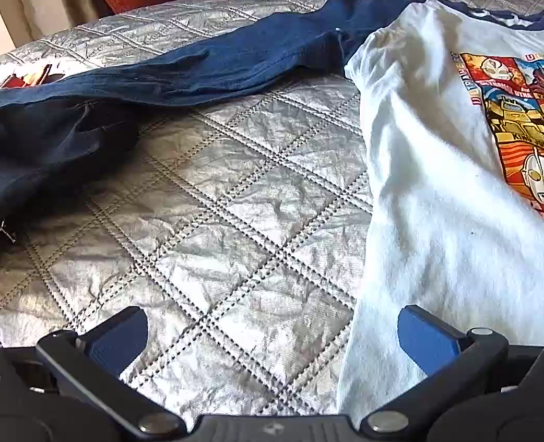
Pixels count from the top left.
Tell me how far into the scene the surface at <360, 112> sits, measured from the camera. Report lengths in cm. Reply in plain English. The distance between the lens and the surface at <360, 112> is 26.1 cm.
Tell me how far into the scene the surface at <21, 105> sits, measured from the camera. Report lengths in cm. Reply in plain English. The distance between the lens and the surface at <21, 105> is 23.8 cm.
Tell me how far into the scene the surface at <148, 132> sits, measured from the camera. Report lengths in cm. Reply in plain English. The distance between the lens and the surface at <148, 132> is 27.6 cm.
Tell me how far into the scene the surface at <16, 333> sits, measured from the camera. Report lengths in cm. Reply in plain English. The distance between the lens and the surface at <16, 333> is 18.0 cm.
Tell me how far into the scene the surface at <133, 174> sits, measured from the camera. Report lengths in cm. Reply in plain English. The distance between the lens and the surface at <133, 174> is 24.9 cm.
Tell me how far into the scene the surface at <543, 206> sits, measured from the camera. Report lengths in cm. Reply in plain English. The distance between the lens and the surface at <543, 206> is 19.0 cm.
